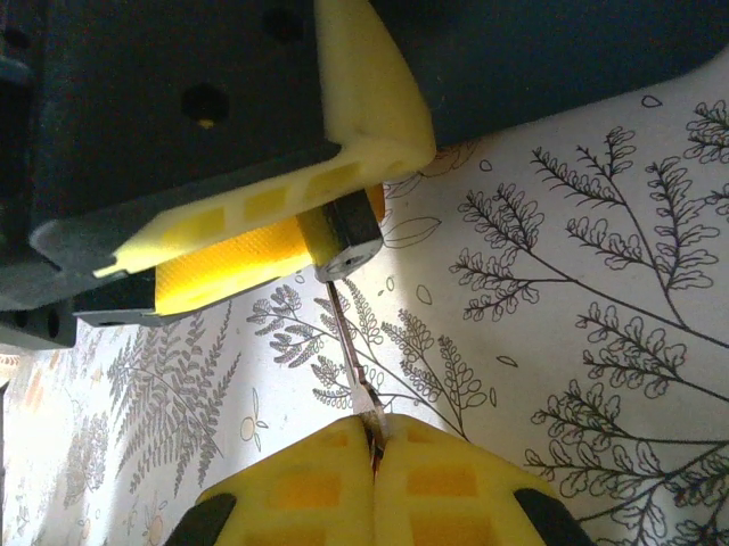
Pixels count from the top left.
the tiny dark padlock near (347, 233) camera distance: 8.6 centimetres
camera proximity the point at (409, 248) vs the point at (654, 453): The point at (654, 453)
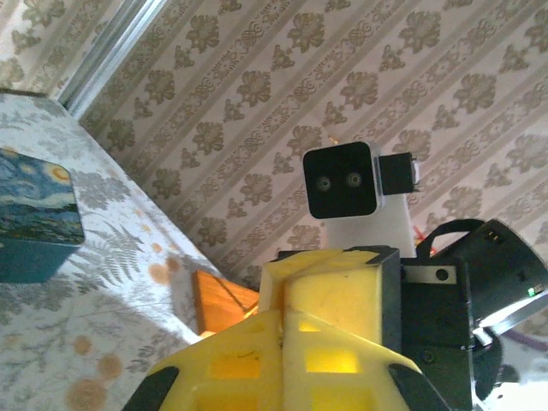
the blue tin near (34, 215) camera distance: 34.2 centimetres
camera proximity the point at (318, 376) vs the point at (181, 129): The point at (318, 376)
